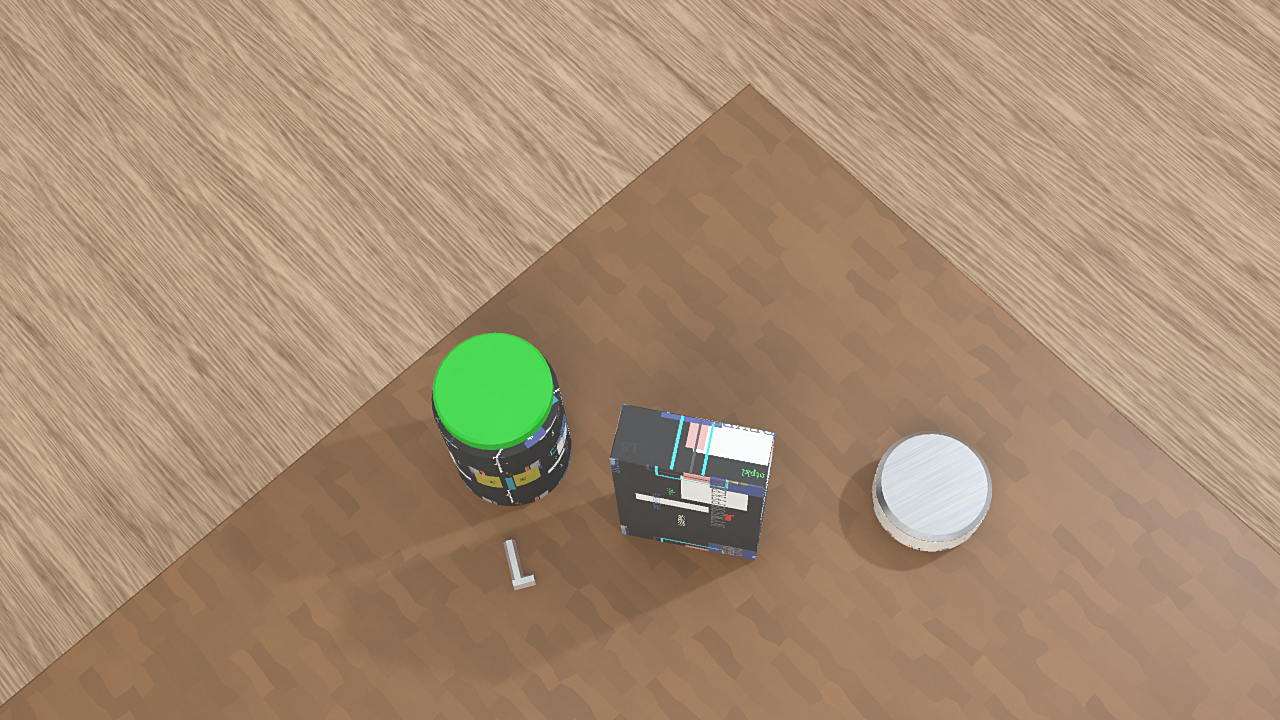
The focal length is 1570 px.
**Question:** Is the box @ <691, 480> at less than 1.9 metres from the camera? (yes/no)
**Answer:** yes

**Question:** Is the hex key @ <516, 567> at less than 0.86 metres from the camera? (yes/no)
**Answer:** no

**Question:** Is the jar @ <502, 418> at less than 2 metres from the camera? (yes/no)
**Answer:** yes

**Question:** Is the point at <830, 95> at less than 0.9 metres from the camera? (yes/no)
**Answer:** no

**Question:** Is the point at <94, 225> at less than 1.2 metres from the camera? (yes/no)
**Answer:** no

